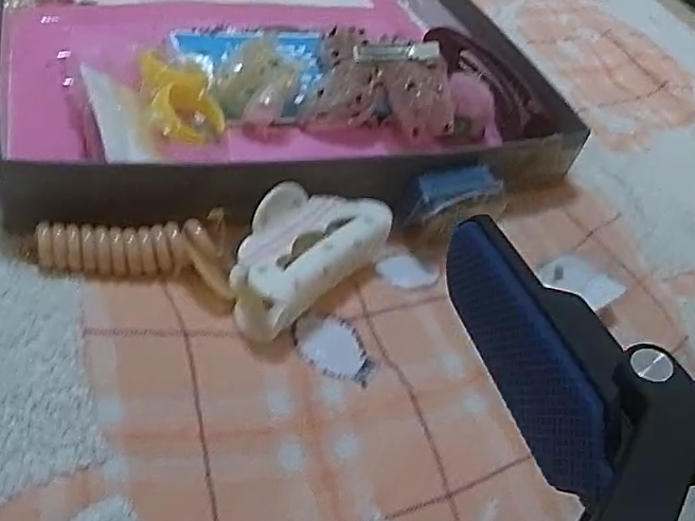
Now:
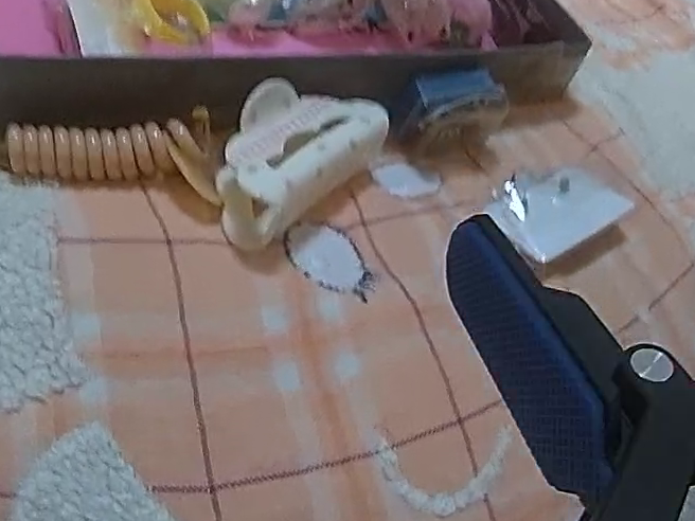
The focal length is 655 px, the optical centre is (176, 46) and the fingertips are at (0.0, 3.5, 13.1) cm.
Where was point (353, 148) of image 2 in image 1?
[357, 246]
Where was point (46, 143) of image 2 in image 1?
[73, 239]
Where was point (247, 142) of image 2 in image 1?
[259, 243]
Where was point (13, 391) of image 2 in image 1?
[43, 467]
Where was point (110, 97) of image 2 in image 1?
[132, 199]
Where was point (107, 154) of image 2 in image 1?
[129, 251]
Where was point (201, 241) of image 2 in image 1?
[215, 333]
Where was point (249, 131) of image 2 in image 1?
[261, 233]
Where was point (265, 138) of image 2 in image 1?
[276, 238]
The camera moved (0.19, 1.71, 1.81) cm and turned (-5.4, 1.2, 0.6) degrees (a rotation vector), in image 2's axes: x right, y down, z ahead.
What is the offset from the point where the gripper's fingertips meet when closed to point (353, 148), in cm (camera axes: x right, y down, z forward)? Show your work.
Same point in image 1: (357, 246)
Lens distortion: too large to triangulate
Depth: about 22.5 cm
Right of the camera: about 6.3 cm
Down from the camera: about 3.6 cm
Offset = (right, down, depth) - fingertips = (6.3, 3.6, 22.5) - (0.0, 3.5, 13.1) = (6.3, 0.1, 9.4) cm
Would the fingertips close on that exact spot? no
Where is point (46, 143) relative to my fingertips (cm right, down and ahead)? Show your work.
Same point in image 1: (73, 239)
Lens distortion: too large to triangulate
Depth: about 22.1 cm
Right of the camera = (x - centre x) * depth / focal length = (46 - 176) * 22.1 / 655 = -4.4 cm
Down from the camera = (y - centre y) * depth / focal length = (143 - 46) * 22.1 / 655 = 3.3 cm
Offset = (right, down, depth) - fingertips = (-4.4, 3.3, 22.1) - (0.0, 3.5, 13.1) = (-4.4, -0.2, 9.0) cm
Would the fingertips close on that exact spot? no
